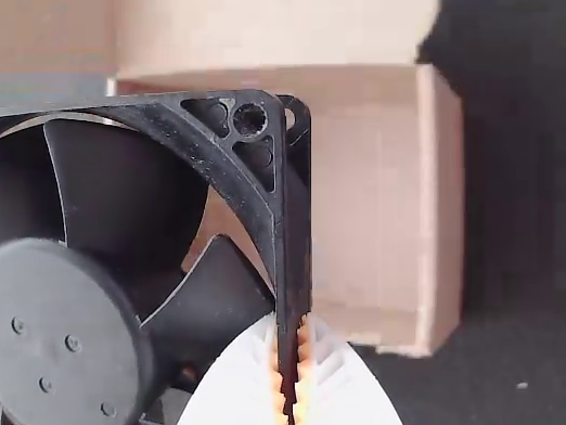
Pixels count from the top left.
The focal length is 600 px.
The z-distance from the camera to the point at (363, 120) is 32.3 cm.
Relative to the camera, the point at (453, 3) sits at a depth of 32.0 cm.
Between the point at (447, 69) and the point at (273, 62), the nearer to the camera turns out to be the point at (273, 62).
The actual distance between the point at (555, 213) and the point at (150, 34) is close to 23.6 cm.
